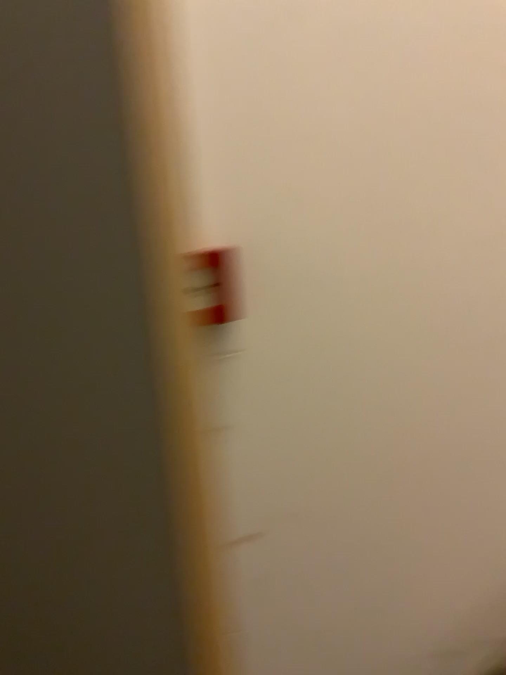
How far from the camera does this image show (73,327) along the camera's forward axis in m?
0.22

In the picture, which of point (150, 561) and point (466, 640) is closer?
point (150, 561)

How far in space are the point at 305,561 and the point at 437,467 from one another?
22 centimetres

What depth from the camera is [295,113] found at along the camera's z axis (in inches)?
26.5

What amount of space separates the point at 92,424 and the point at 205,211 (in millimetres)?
483

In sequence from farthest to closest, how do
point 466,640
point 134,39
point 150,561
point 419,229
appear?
1. point 466,640
2. point 419,229
3. point 150,561
4. point 134,39

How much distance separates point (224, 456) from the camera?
2.40 ft

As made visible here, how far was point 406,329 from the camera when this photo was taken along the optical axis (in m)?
0.74

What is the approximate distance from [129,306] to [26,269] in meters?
0.05

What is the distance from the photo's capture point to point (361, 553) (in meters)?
0.78

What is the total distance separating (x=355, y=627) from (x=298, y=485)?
0.78ft

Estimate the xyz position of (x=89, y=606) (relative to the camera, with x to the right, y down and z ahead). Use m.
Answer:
(-0.07, 0.12, 0.25)

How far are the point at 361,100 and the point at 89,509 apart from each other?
602 millimetres

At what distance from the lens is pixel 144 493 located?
23 centimetres

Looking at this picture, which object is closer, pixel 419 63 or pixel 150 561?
pixel 150 561

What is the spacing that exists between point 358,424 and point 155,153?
602 mm

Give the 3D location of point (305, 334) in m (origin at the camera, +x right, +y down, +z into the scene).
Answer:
(0.07, 0.01, 0.72)

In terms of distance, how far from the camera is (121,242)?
8.3 inches

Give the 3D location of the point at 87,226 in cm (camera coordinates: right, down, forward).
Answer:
(-6, -4, 21)

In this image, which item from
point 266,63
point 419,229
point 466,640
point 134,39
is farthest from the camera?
point 466,640

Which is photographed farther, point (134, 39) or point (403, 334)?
point (403, 334)

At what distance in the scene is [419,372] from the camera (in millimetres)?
747

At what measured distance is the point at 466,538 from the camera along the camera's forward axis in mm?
798
